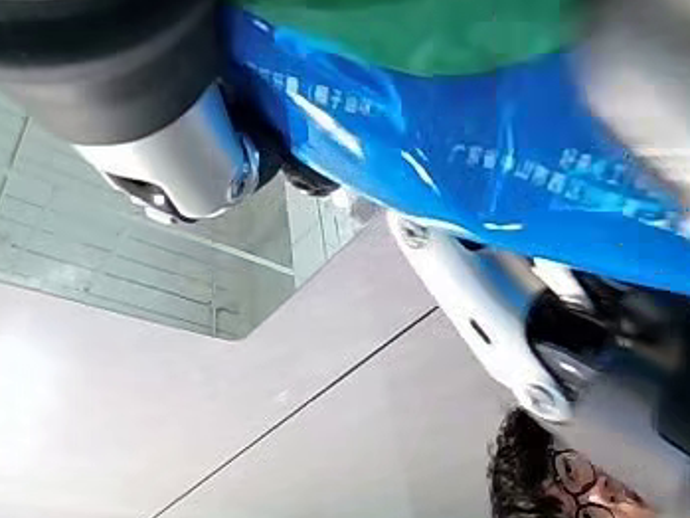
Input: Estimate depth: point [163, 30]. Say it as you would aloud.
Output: seven centimetres
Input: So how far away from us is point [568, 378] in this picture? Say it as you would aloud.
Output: eleven centimetres
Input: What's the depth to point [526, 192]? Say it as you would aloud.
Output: eight centimetres
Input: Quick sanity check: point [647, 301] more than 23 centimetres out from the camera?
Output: no
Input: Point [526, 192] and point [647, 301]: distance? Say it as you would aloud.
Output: five centimetres
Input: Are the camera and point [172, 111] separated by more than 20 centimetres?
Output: no
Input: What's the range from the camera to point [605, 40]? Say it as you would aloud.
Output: seven centimetres
